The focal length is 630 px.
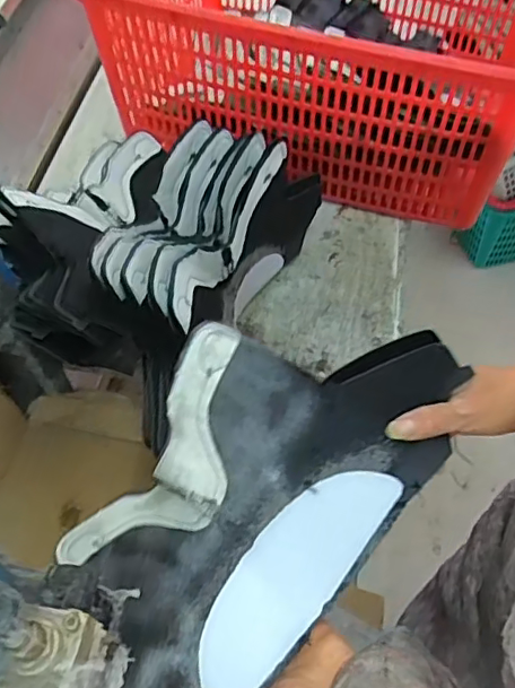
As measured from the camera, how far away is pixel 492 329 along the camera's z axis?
72.11 inches

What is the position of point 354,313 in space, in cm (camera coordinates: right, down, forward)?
(11.7, -3.6, 76.0)

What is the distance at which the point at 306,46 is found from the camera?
66.5 cm

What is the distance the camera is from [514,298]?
70.97 inches

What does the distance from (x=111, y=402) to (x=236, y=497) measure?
345mm

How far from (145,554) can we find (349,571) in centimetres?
15.5

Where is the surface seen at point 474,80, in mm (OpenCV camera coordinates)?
(218, -262, 639)

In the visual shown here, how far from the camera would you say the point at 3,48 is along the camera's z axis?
110.2 cm

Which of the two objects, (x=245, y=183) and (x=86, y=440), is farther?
(x=86, y=440)

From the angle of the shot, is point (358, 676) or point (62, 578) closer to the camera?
point (62, 578)

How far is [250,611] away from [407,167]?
1.811 ft

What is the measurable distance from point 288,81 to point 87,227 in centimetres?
27.6

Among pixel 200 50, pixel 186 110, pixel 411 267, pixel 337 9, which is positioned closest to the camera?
pixel 200 50

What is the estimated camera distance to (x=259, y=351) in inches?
18.02

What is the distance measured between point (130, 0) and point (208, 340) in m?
0.443

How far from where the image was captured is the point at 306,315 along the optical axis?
29.92 inches

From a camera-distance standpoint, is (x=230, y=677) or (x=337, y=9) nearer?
(x=230, y=677)

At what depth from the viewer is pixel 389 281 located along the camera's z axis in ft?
2.559

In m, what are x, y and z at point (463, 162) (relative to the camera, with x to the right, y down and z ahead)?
(0.239, -0.210, 0.734)

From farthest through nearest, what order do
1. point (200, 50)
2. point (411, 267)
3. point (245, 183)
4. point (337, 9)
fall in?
point (411, 267)
point (337, 9)
point (200, 50)
point (245, 183)

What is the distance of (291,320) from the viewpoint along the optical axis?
756 mm

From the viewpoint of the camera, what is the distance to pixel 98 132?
96.5 centimetres

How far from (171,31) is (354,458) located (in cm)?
55.2
